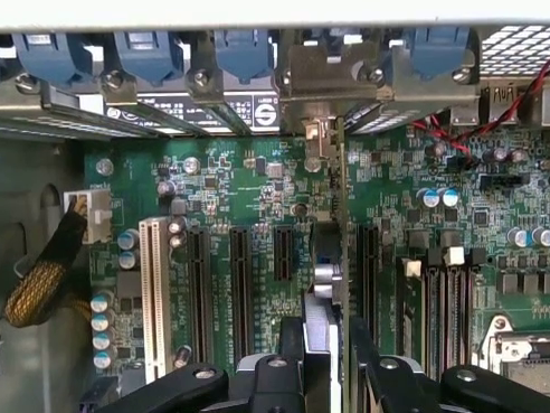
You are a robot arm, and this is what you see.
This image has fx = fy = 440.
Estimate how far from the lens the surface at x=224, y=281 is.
21.7 cm
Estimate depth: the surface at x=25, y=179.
18.0 cm
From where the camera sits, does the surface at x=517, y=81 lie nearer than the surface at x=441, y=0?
No
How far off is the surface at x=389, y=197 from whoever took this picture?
21.3 cm
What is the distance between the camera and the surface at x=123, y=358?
21.9 cm
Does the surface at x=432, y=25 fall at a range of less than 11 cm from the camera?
Yes
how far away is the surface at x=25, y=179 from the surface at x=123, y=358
9.8 cm
